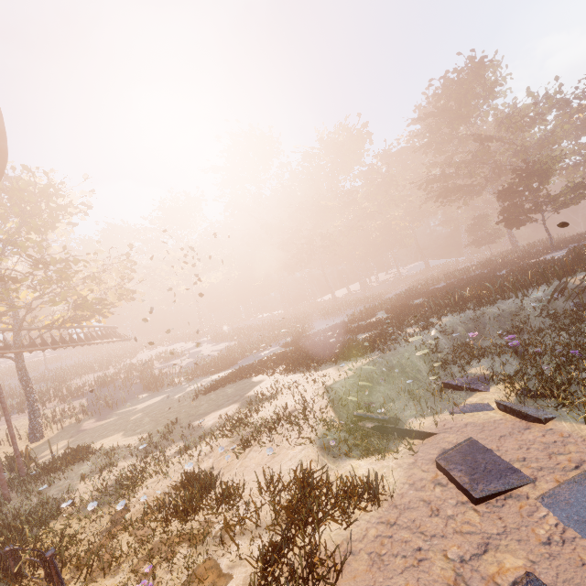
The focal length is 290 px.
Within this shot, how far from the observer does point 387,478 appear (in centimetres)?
614

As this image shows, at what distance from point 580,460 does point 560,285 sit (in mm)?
10331

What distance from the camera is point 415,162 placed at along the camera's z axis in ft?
223

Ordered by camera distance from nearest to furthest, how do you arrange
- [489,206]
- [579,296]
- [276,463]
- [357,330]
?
1. [276,463]
2. [579,296]
3. [357,330]
4. [489,206]

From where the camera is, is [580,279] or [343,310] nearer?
[580,279]

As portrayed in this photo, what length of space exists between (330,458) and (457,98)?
5041 cm

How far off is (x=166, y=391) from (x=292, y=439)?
21249 millimetres

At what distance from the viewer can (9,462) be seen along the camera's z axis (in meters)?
14.8

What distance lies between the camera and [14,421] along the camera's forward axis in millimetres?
25406

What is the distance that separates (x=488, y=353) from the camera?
10797 millimetres

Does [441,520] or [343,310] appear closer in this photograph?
[441,520]

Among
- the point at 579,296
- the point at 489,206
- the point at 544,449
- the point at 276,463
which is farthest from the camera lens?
the point at 489,206

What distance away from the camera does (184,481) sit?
348 inches

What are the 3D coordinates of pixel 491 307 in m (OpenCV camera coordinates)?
(9.20, 0.66, 13.60)

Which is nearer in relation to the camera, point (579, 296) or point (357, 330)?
point (579, 296)

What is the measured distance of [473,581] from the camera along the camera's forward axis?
12.1ft

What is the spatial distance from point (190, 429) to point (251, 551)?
9147 millimetres

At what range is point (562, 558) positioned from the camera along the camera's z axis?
141 inches

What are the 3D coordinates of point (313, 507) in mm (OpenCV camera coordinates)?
(377, 3933, 5367)

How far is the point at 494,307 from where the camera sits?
13.5 meters

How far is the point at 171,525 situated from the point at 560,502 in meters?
7.37

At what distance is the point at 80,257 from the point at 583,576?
94.0m

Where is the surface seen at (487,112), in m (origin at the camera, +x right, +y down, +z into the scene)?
(26.15, -24.30, 39.38)
